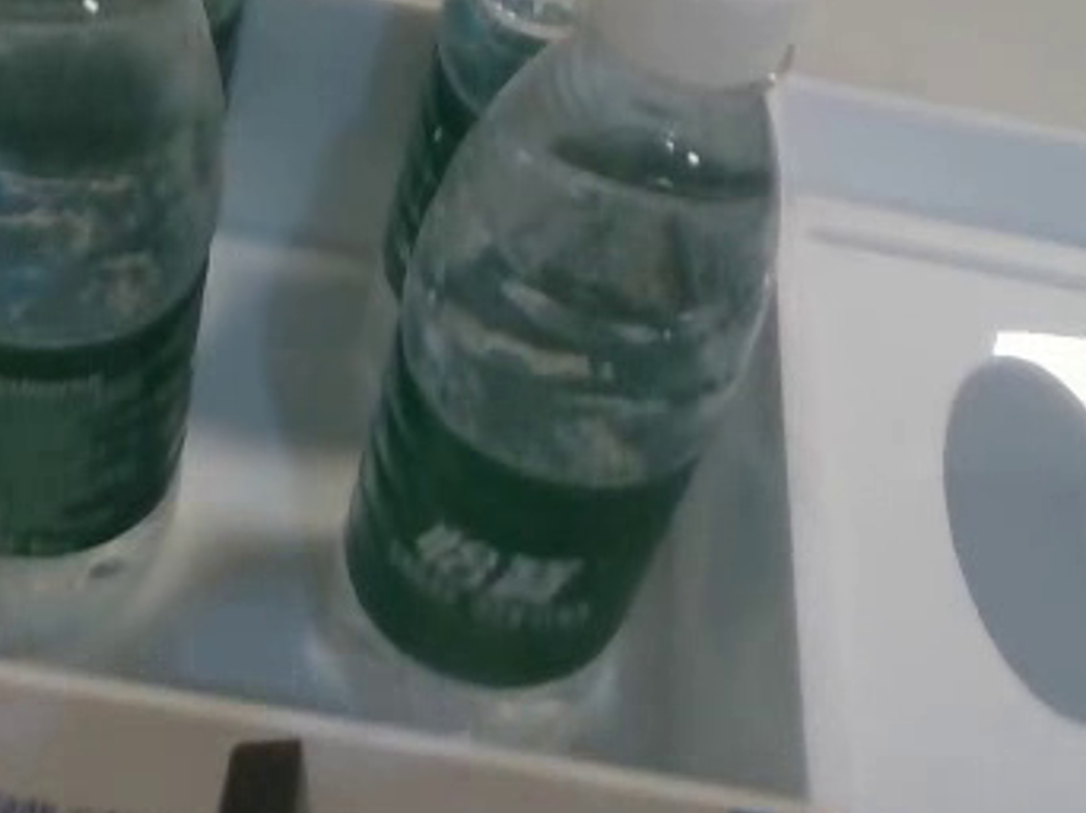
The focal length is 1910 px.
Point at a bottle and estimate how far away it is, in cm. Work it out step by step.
Position in the image: (592, 274)
Endpoints: (421, 242), (744, 359)
Span in the image = √((744 − 421)² + (359 − 242)²) = 344 px
True span ≈ 5.7 cm
Distance from the camera = focal length × true span ÷ span in the image = 1910 × 5.7 ÷ 344 = 31.6 cm
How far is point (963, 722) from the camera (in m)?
0.337
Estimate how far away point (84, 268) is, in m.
0.309
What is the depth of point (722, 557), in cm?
39.4
